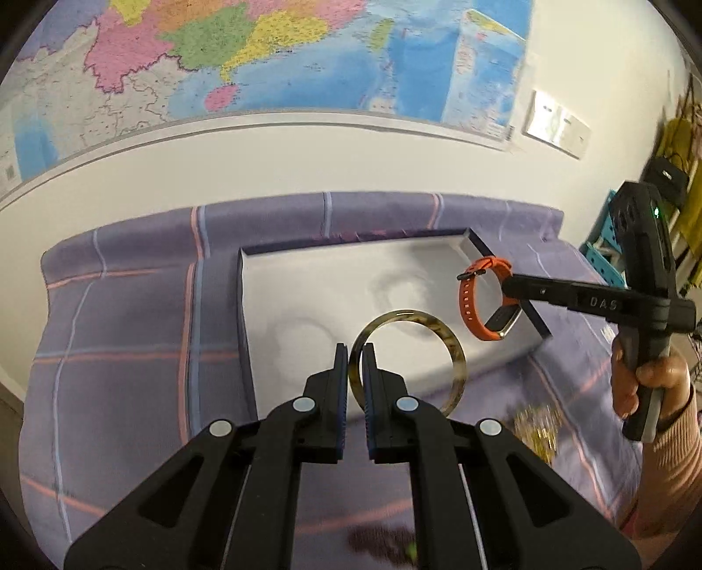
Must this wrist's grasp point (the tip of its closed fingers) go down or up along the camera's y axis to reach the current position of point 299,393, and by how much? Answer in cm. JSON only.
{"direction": "down", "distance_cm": 5.3}

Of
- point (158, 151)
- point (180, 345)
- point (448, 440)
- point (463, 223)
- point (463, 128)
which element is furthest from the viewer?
point (463, 223)

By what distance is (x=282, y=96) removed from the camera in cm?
23.8

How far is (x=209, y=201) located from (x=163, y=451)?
0.285m

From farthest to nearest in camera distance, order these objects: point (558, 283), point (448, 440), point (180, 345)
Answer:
point (180, 345) > point (558, 283) > point (448, 440)

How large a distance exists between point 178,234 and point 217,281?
0.098 meters

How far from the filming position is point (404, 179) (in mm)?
364

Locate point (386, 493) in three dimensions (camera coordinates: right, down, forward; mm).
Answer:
(24, 152, 151)

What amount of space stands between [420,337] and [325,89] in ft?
0.943

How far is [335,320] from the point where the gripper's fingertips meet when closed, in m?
0.123

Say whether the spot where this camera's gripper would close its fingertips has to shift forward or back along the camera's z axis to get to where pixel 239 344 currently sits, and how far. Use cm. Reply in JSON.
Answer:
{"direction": "forward", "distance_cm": 6.2}

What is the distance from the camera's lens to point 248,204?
31.0 centimetres

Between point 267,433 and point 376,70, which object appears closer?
point 267,433

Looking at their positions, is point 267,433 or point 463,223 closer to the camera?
point 267,433

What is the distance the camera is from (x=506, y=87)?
278 mm

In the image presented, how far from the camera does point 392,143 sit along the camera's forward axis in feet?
1.047

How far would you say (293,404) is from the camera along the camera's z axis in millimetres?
78

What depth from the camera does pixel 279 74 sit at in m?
0.218

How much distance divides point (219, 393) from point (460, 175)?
0.431m

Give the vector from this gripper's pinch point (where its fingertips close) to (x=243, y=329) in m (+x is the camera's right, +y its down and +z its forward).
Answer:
(-0.088, 0.002, 0.075)

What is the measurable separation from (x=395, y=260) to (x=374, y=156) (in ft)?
0.464

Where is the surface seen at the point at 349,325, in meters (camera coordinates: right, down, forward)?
(-0.003, 0.039, 0.251)

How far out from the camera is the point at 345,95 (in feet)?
0.842

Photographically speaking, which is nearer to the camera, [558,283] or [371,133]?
[558,283]

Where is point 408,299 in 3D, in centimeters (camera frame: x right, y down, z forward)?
(5.9, 1.7, 28.3)

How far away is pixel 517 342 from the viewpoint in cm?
26.0

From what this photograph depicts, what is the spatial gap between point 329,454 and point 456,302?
258 mm
